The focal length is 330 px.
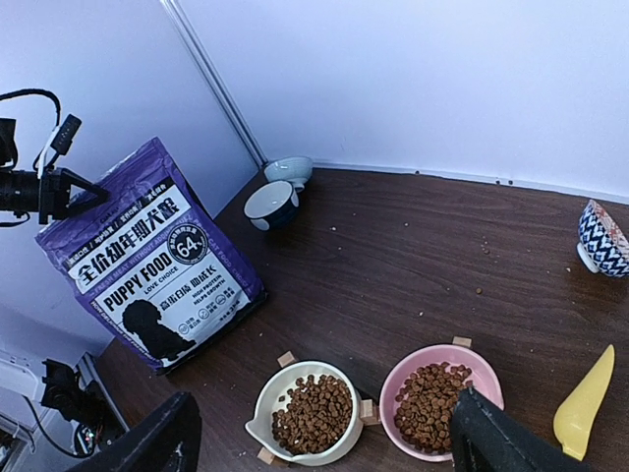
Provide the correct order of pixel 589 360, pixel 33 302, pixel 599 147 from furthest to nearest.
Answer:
1. pixel 33 302
2. pixel 599 147
3. pixel 589 360

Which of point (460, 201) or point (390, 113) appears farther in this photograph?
point (390, 113)

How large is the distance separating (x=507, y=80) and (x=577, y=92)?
0.378 feet

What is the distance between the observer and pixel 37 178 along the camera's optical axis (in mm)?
333

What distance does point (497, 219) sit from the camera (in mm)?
492

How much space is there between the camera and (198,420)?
0.093 m

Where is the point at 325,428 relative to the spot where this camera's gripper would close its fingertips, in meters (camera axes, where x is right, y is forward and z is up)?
(0.005, 0.239, -0.163)

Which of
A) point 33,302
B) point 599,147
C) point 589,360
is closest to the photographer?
point 589,360

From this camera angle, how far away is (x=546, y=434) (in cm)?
25.8

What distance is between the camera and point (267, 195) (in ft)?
2.237

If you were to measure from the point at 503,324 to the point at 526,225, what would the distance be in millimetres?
180

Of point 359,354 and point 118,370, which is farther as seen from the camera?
point 118,370

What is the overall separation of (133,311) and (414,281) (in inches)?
16.92

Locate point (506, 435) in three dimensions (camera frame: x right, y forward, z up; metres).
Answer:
(0.044, 0.060, -0.047)

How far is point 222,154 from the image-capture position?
0.890 m

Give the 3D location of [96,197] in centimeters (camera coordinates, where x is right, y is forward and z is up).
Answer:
(-31.4, 39.7, 5.2)

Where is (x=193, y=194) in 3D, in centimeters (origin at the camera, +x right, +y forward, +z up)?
(-19.4, 48.5, 6.1)

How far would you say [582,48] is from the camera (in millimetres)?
315

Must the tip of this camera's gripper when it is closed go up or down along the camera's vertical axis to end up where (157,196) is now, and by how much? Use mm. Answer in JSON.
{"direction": "up", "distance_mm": 109}

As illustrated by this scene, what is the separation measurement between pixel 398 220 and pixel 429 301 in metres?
0.179

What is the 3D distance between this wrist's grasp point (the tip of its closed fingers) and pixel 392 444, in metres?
0.308

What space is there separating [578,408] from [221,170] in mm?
922

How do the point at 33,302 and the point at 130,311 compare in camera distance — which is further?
the point at 33,302

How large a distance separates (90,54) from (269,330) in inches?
27.55

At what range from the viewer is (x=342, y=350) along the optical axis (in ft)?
1.451

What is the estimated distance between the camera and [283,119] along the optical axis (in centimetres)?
80.1

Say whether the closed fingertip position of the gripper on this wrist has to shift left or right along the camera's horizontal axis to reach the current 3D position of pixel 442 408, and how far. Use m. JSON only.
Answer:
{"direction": "right", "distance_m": 0.126}
